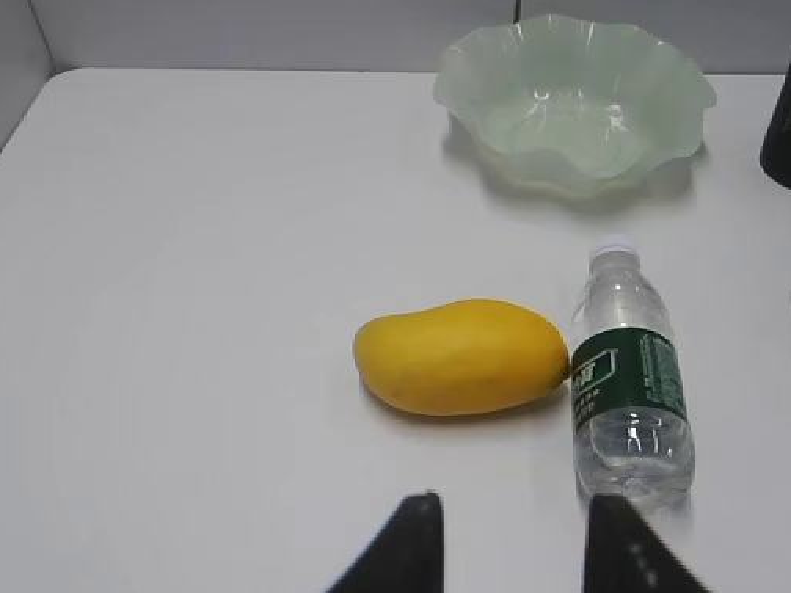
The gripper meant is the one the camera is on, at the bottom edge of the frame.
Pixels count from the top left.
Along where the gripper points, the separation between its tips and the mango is 27.8 centimetres.
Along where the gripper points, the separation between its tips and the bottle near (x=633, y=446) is 23.3 centimetres.
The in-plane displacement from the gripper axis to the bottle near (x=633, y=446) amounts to 6.2 centimetres right and 10.5 centimetres down.
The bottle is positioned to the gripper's right.
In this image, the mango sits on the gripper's left.
